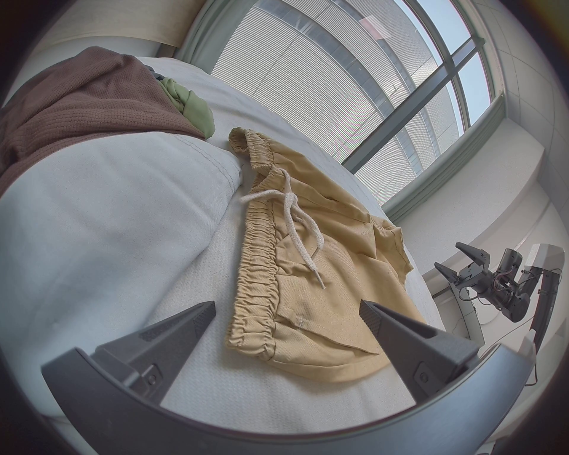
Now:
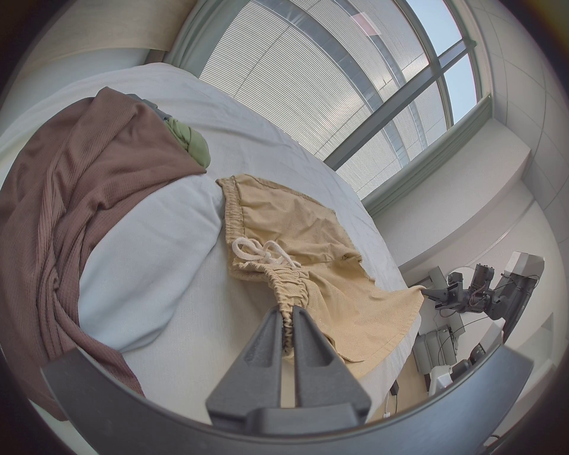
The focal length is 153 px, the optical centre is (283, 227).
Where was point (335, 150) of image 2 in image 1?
[348, 158]
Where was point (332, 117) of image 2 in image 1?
[343, 125]
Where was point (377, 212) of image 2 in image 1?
[394, 220]
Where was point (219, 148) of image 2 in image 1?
[226, 129]
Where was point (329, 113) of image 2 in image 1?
[341, 121]
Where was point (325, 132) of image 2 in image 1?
[337, 140]
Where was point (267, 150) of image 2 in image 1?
[282, 144]
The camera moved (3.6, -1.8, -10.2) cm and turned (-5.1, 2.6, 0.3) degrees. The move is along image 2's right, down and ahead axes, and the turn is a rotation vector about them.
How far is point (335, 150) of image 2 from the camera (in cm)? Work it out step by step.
Match in image 1: (348, 158)
Lens distortion: too large to triangulate
Depth: about 134.6 cm
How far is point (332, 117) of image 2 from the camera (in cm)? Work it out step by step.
Match in image 1: (343, 125)
Lens distortion: too large to triangulate
Depth: about 109.1 cm
